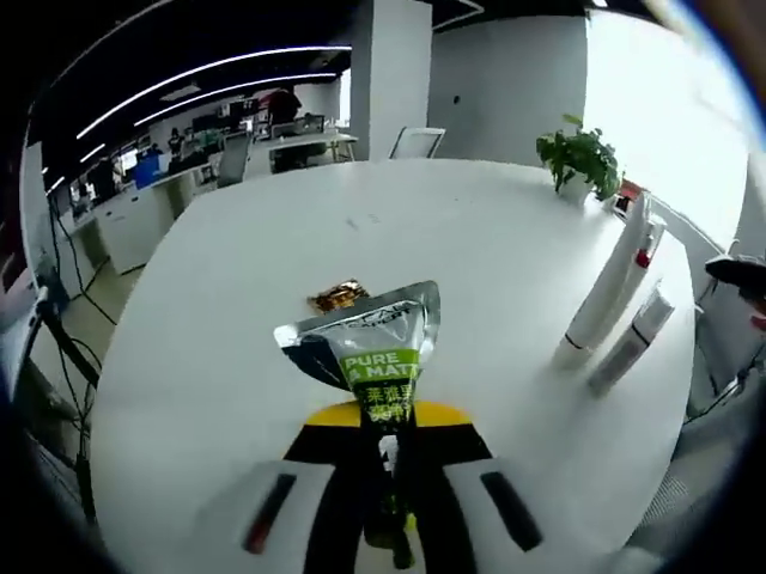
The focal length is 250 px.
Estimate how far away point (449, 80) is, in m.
2.564
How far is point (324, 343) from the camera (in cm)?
11.7
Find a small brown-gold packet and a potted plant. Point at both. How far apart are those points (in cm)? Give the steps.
Small brown-gold packet: at (338, 294), depth: about 28.8 cm
Potted plant: at (579, 156), depth: about 60.3 cm
Offset across the image: about 87.0 cm
Depth offset = 60.3 - 28.8 = 31.5 cm
Straight-line distance = sqrt(offset across the image^2 + depth offset^2) = sqrt(87.0^2 + 31.5^2) = 92.5 cm
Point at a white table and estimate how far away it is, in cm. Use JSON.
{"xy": [239, 300], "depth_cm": 27.5}
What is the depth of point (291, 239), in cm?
39.6
